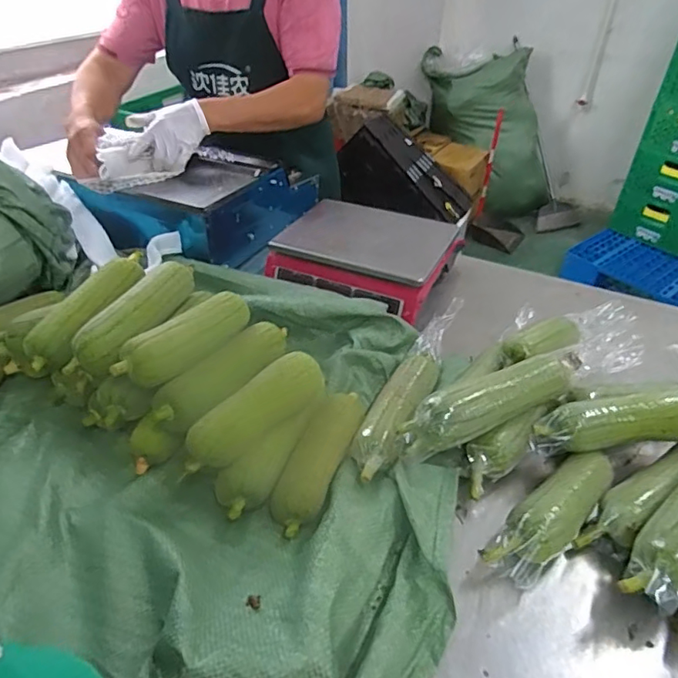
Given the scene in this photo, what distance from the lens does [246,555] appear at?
1.904ft

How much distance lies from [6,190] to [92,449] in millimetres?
430

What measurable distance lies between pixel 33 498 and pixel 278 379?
0.309m

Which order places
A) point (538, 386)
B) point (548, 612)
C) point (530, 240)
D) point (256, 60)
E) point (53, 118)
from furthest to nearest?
point (530, 240) → point (53, 118) → point (256, 60) → point (538, 386) → point (548, 612)

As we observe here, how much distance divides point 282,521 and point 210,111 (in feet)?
2.585

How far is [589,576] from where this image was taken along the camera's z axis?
0.588m

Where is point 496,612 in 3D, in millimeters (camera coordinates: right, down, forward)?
(164, 285, 556)

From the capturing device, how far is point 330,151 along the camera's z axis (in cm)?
138.7

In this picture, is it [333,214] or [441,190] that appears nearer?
[333,214]

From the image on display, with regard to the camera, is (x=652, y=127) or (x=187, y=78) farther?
(x=652, y=127)

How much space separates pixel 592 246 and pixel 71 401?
2389mm

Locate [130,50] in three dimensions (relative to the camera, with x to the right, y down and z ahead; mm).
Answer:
(-465, -645, 1193)

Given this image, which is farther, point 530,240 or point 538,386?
point 530,240

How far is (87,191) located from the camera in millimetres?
989

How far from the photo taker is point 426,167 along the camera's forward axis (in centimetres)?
233.9

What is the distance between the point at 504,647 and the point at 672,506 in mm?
226

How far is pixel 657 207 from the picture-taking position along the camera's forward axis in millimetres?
2410

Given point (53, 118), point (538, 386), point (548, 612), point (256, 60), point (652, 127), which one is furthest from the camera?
point (652, 127)

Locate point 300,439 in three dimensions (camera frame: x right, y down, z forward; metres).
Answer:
(-0.045, 0.119, 0.635)

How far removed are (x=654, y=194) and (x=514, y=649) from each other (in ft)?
8.034

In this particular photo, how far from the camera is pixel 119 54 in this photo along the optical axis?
1.187 m

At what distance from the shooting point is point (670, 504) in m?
0.553

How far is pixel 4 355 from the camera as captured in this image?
0.775 meters
